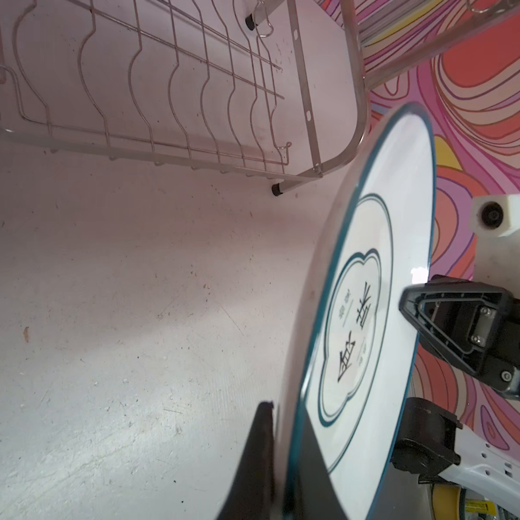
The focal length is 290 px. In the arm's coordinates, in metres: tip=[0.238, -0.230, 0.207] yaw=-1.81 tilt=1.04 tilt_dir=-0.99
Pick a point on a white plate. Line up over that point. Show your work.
White plate: pixel (355, 340)
Going straight down, the gripper lands at: (77, 369)
Error right in the image ≈ 0.072 m
Error up in the image ≈ 0.021 m
Image right, in the arm's axes = (cos(yaw), sin(yaw)) = (cos(-1.81), sin(-1.81)) = (-0.237, -0.972)
Image up, in the arm's axes = (-sin(yaw), cos(yaw)) = (0.972, -0.237)
Move = error right · image right + error up · image up = 0.072 · (-0.237, -0.972) + 0.021 · (0.972, -0.237) = (0.003, -0.075) m
New position = tip + move = (0.238, -0.230) + (0.003, -0.075) = (0.241, -0.305) m
Distance to move = √(0.003² + (-0.075)²) = 0.075 m
Lined up to begin with (within 0.02 m)? 0.075 ≥ 0.02, so no
